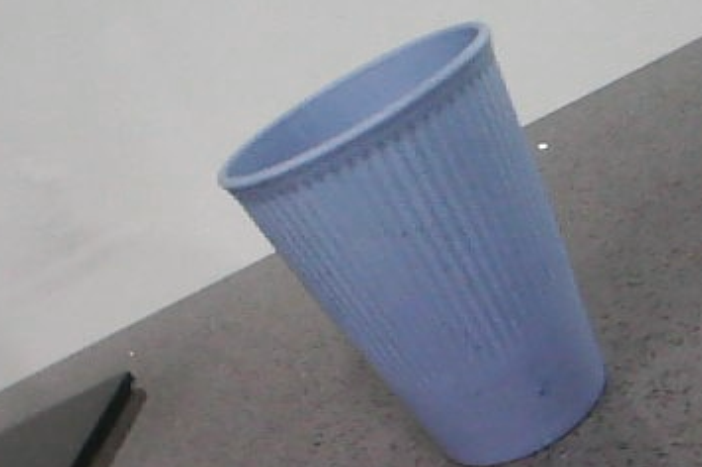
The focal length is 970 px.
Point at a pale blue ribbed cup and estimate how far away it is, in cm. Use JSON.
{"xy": [424, 244], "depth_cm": 23.5}
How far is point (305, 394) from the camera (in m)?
0.391
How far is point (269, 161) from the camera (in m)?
0.277
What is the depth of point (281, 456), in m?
0.354
